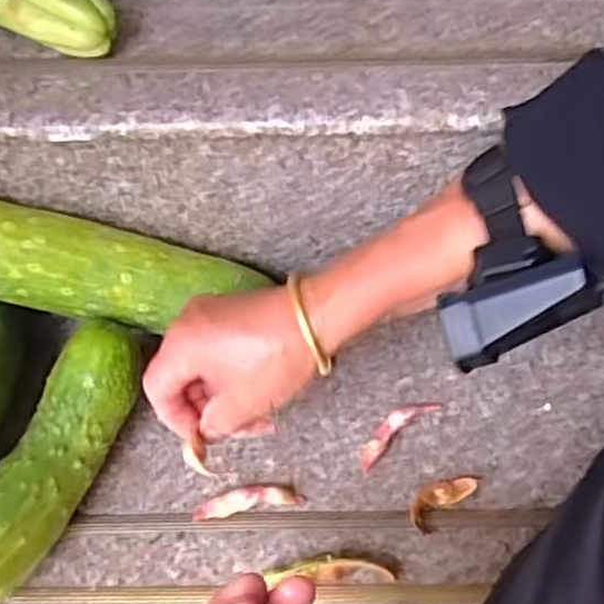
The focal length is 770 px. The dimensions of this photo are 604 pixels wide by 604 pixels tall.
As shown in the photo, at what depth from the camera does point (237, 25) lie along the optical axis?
0.48 meters

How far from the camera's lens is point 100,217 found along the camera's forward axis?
52.1 cm

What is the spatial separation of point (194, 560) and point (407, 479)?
148 millimetres

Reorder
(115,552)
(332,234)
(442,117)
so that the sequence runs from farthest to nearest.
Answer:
(332,234) → (115,552) → (442,117)

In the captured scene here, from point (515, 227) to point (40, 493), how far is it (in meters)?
0.31

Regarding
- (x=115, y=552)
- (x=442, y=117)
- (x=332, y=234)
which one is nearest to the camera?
(x=442, y=117)

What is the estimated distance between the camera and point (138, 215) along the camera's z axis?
0.52 m

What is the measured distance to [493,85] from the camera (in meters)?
0.44

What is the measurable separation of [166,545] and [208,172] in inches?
9.29

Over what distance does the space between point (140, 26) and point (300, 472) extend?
0.952 ft

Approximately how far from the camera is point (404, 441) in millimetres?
513

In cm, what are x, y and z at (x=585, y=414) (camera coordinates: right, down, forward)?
(19.7, 7.9, 51.7)

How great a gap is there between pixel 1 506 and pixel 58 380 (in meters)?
0.09

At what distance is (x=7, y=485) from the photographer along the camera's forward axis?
0.45 m

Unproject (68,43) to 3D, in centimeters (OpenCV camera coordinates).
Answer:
(-12.7, -13.9, 44.9)

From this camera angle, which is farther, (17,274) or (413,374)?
(413,374)

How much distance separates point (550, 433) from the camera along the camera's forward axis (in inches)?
20.15

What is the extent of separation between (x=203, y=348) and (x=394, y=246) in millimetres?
115

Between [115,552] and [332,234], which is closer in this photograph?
[115,552]

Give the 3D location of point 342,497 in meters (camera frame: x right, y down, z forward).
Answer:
(0.027, 0.130, 0.493)

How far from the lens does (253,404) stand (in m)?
0.41

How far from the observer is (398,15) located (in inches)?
18.73
